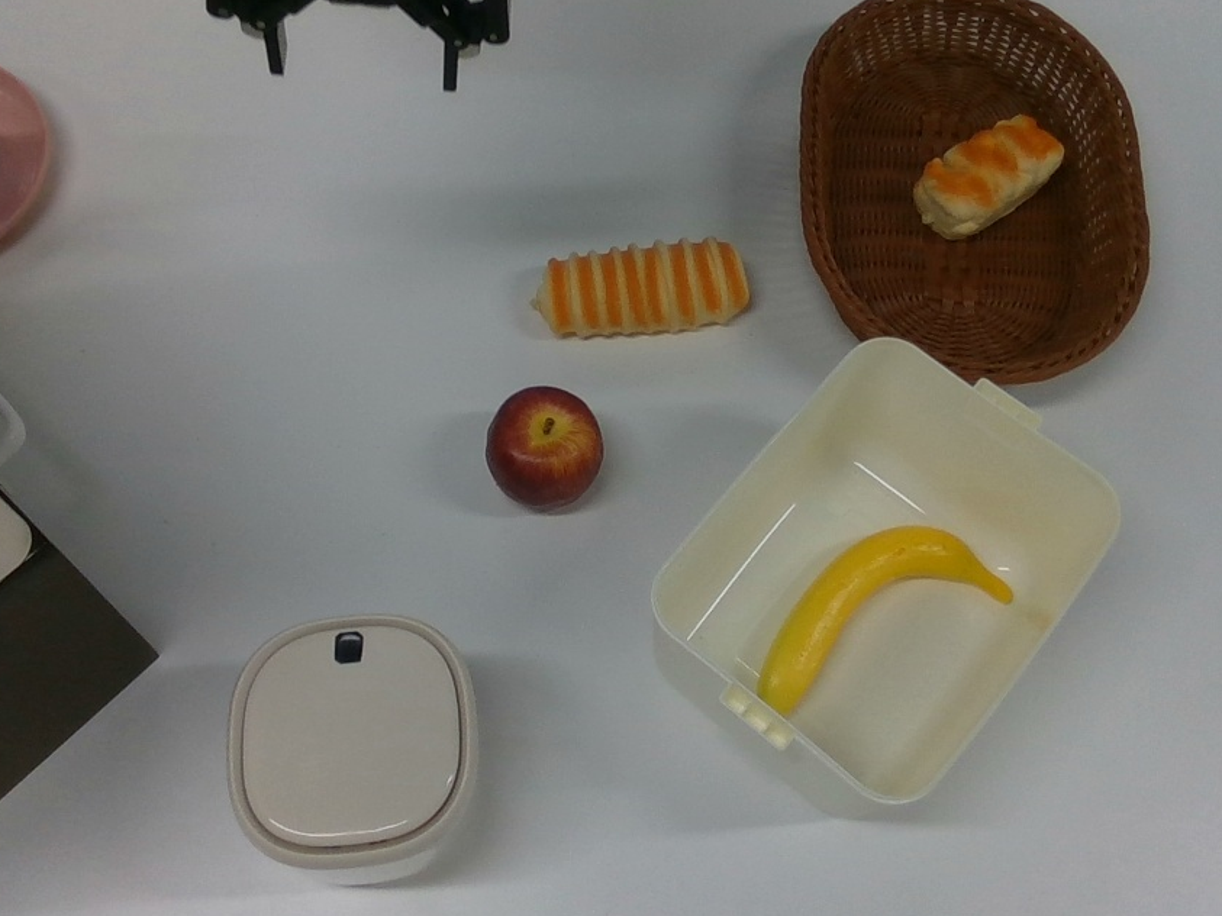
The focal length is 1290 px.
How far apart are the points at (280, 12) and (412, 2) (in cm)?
6.9
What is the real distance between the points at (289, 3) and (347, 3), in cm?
2.8
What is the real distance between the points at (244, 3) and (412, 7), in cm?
8.7
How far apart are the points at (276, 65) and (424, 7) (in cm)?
10.0
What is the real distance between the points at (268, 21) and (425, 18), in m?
0.081
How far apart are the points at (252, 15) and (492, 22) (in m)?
0.120
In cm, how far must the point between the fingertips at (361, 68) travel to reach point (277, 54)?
4.5
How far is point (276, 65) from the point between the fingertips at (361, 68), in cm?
4.6
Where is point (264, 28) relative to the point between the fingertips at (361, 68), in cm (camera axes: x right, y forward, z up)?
-4.2, -4.5, 0.8
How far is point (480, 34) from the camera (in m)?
0.667
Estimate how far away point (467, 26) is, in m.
0.662
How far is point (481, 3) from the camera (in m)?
0.639
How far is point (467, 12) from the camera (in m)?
0.665
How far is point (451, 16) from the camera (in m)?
0.668
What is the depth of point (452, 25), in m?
0.655
